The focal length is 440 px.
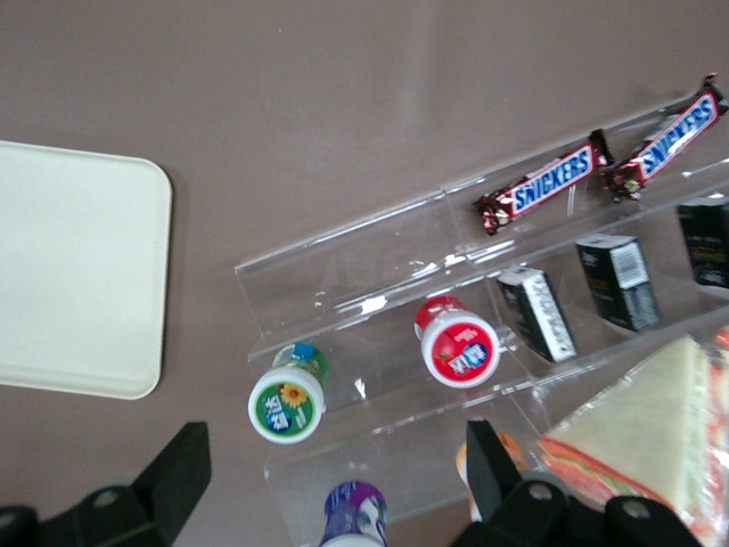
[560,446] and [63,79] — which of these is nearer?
[560,446]

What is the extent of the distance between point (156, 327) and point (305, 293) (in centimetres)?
17.2

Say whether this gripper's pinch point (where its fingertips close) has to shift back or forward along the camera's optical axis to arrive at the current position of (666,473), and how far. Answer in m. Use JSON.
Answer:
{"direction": "forward", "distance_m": 0.101}

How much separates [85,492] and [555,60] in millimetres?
716

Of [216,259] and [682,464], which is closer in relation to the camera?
[682,464]

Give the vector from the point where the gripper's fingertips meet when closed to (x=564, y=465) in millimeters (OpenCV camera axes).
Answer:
(155, 89, 169)

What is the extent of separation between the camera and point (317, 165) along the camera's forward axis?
0.465m

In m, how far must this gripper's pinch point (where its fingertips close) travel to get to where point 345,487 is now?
0.226

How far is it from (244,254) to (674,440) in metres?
0.407

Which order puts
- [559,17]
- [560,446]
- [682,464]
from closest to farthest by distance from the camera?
[682,464], [560,446], [559,17]

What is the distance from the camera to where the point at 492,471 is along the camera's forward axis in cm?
10.7

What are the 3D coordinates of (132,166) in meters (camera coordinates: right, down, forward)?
(-0.253, -0.115, 0.465)

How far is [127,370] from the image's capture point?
1.619 ft

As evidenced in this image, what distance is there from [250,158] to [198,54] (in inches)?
4.66

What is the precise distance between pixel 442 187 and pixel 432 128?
0.062m

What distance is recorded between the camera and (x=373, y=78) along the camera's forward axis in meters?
0.453

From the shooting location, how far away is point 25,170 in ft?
1.532

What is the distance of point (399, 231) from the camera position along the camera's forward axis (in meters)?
0.473

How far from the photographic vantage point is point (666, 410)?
292mm

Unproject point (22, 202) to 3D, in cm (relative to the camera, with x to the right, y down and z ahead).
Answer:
(-37.6, -7.8, 47.1)

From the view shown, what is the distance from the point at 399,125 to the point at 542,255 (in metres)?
0.201

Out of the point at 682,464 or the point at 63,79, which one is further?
the point at 63,79

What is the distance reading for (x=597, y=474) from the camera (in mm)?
294

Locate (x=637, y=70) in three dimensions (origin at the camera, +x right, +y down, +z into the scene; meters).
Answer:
(0.277, -0.211, 0.449)

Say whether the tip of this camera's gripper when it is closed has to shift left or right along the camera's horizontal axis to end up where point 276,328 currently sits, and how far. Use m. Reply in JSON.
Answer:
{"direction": "left", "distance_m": 0.094}

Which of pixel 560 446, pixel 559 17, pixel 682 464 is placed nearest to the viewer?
pixel 682 464

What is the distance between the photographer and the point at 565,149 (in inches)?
18.00
